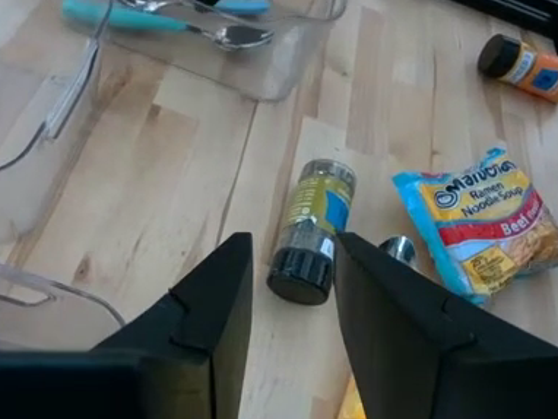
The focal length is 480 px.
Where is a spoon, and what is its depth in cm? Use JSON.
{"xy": [254, 8], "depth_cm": 48.4}
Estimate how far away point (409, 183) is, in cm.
38.6
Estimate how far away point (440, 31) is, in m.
0.574
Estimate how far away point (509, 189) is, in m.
0.402
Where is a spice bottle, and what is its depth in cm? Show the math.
Location: (552, 78)
Endpoints: (526, 89), (540, 53)
Size in the image = √((540 − 526)² + (89 − 53)²) = 39 px
Actual size ≈ 4.2 cm
Depth = focal length × actual size / size in the image = 480 × 4.2 / 39 = 51.7 cm
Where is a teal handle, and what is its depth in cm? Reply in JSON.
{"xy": [82, 10], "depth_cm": 42.7}
